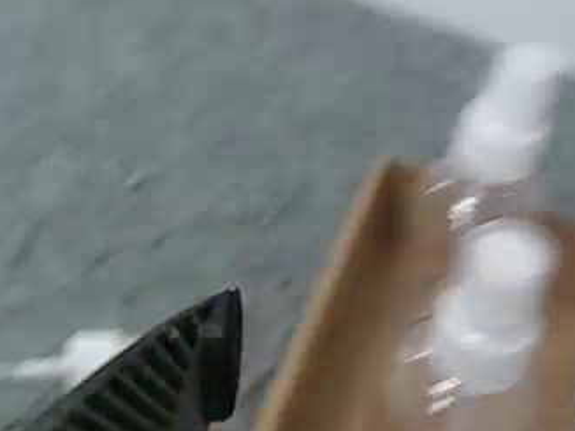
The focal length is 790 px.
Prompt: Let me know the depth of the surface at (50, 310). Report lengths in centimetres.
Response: 31.3 cm

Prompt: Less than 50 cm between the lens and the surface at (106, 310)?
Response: yes

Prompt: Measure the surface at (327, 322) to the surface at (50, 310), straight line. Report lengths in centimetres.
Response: 11.1 cm

